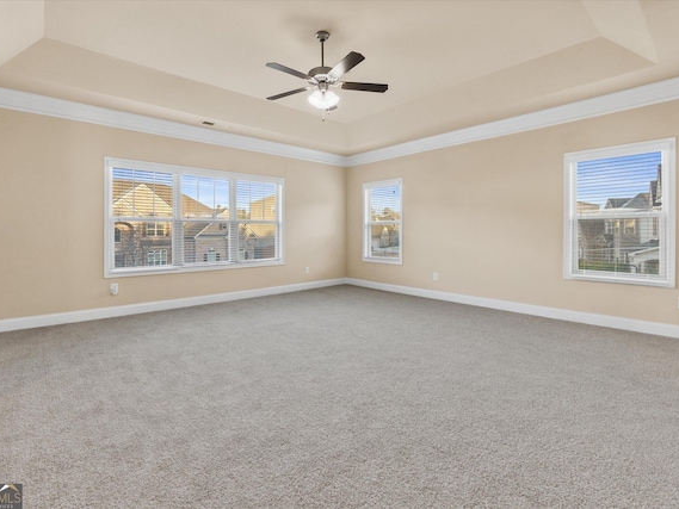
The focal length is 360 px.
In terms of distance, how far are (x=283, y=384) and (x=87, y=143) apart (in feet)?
13.4

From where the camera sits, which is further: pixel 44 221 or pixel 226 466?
pixel 44 221

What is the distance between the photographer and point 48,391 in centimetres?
251

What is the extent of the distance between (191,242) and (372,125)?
11.8 ft

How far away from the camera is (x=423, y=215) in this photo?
6.35 meters

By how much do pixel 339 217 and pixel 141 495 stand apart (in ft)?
21.0

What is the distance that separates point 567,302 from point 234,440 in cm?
449

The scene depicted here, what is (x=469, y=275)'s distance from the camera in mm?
5726

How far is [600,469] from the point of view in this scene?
69.8 inches

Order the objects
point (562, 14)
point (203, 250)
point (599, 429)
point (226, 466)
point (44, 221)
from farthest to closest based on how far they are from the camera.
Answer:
point (203, 250) > point (44, 221) > point (562, 14) > point (599, 429) > point (226, 466)

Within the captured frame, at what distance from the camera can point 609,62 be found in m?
3.80

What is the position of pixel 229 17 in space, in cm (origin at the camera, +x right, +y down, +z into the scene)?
(-99, -214, 322)

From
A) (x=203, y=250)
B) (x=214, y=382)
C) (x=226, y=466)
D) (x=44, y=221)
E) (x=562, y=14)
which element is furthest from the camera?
(x=203, y=250)

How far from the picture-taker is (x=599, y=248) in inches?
179

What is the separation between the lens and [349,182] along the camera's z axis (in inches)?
301

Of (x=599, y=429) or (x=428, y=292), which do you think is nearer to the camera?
(x=599, y=429)

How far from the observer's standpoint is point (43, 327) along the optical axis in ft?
13.7

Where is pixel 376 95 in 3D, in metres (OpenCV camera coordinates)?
(0.53, -2.29, 5.21)

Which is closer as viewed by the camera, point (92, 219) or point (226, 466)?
point (226, 466)

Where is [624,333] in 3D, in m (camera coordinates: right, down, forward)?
(3.20, 0.89, 4.16)

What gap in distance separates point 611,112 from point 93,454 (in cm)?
580

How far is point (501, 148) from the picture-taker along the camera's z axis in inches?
209

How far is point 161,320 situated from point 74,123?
2.68 metres
